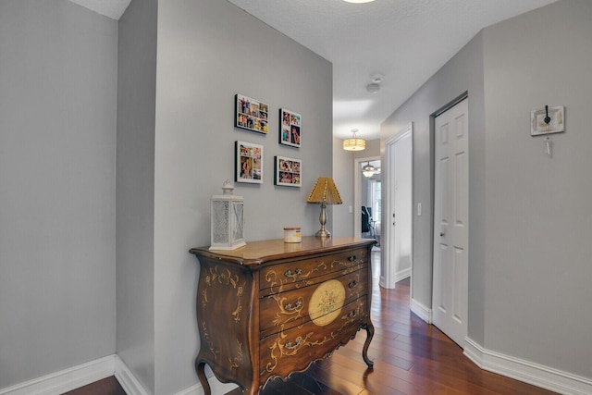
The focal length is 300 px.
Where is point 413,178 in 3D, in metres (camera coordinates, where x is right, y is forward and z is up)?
(1.34, 3.46, 0.22)

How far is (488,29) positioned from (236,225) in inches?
88.5

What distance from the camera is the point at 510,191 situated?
2.07 m

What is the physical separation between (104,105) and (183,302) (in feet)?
4.67

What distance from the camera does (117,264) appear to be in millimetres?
2045

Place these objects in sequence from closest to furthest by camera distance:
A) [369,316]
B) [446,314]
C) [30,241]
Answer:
[30,241]
[369,316]
[446,314]

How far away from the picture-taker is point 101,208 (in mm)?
2016

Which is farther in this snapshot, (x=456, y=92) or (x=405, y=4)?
(x=456, y=92)

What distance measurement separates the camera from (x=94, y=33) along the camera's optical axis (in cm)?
200

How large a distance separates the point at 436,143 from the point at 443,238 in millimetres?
935

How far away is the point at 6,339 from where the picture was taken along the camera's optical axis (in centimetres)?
168

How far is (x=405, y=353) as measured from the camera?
7.67 feet

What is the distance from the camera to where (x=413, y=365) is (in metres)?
2.16

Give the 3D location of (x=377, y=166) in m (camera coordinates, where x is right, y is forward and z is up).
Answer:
(2.44, 8.98, 0.91)

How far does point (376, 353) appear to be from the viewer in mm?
2334

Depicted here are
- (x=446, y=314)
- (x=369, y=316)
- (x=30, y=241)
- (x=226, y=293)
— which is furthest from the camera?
(x=446, y=314)

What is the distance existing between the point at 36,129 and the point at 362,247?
7.06 ft

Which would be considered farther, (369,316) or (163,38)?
(369,316)

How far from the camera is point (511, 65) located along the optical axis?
6.84 feet

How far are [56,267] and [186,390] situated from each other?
3.57 feet

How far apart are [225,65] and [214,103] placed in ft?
0.89

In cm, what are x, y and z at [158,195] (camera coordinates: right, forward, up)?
(-72, 158, 1)

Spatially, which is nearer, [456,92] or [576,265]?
[576,265]
